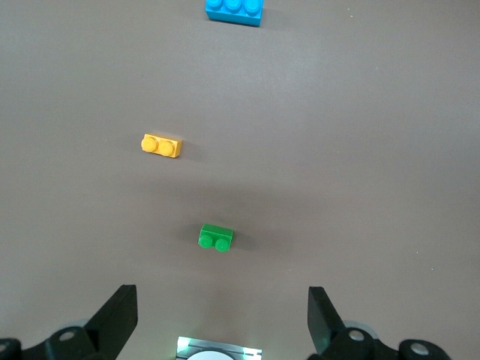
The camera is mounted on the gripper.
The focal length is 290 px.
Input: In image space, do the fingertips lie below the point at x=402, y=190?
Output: Yes
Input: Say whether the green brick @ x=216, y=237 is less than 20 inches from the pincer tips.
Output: Yes
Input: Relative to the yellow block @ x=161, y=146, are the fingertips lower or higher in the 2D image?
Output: Lower
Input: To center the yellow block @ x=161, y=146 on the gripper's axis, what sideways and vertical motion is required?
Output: Left 5.4 inches; up 3.8 inches
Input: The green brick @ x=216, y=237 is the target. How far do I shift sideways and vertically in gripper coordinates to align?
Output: Left 1.6 inches; down 3.1 inches
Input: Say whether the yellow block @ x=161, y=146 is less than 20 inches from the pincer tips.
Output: Yes
